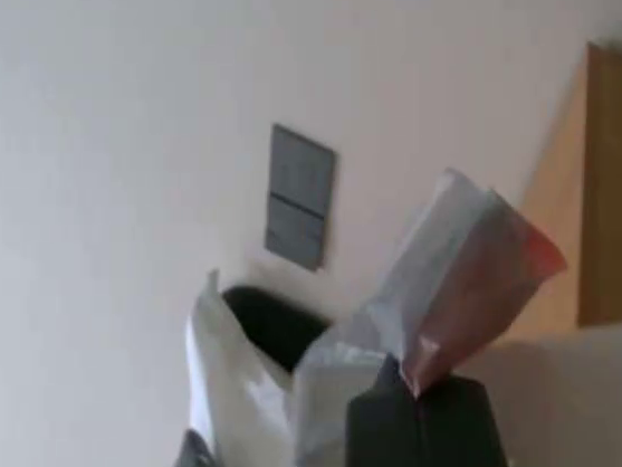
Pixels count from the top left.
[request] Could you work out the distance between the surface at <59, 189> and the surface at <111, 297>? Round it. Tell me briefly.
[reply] Roughly 8 in.
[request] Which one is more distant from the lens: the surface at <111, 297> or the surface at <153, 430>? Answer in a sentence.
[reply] The surface at <153, 430> is further away.
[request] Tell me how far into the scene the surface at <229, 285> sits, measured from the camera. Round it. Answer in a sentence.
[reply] The surface at <229, 285> sits about 37 in away.
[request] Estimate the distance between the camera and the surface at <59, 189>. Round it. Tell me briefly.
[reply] Maybe 39 in.
